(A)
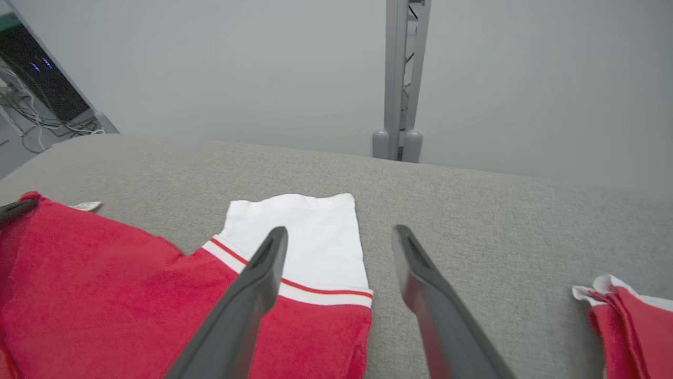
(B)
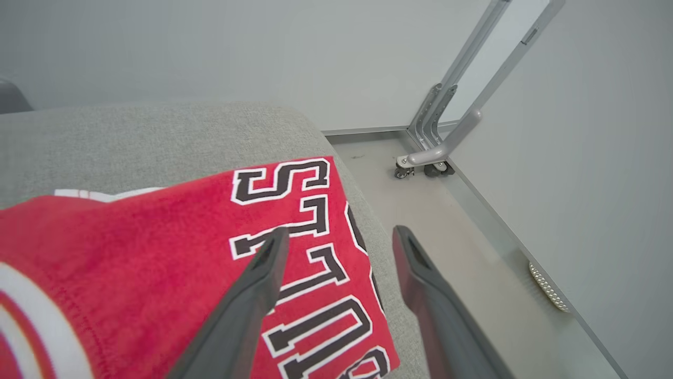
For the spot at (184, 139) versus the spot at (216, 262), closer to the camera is the spot at (216, 262).
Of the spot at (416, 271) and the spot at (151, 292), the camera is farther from the spot at (151, 292).
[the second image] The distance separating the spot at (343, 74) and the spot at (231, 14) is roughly 26.2 cm.
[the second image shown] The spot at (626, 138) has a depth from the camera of 46.0 cm.
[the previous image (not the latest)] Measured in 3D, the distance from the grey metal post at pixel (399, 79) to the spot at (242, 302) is 49.8 cm.
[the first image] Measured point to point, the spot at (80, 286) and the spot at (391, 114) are 53.3 cm apart.
